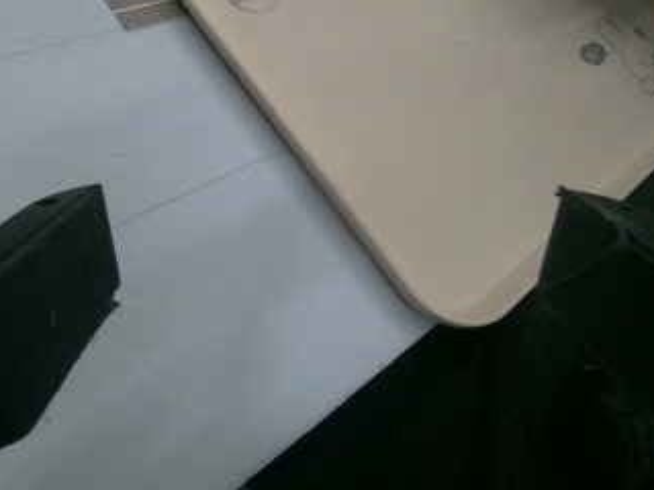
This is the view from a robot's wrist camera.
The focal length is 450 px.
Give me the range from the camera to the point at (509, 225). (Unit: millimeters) The camera is 240 mm from the point at (509, 225).
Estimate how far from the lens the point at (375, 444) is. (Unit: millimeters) Depth: 197 mm.
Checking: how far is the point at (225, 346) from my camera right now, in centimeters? Somewhere near 16.6 cm.
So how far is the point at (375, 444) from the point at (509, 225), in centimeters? Best guess: 13.1 cm.
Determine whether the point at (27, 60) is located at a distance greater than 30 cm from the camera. no
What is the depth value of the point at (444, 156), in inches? It's 9.6 in away.
